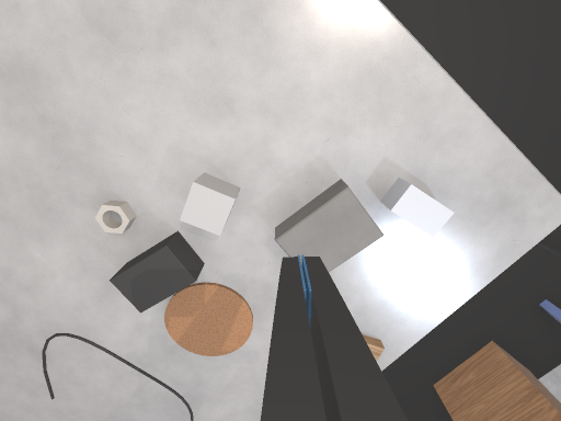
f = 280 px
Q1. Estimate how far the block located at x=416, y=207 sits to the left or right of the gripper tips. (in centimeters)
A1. Roughly 10.5 cm right.

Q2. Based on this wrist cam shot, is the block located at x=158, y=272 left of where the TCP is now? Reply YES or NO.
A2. YES

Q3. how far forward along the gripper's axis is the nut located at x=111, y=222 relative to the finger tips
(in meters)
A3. Looks like 0.136 m.

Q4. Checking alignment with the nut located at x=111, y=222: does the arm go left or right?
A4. Hmm, left.

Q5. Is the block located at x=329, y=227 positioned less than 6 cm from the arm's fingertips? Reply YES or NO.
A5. NO

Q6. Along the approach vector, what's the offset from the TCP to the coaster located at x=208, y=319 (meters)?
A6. 0.143 m from the fingertips.

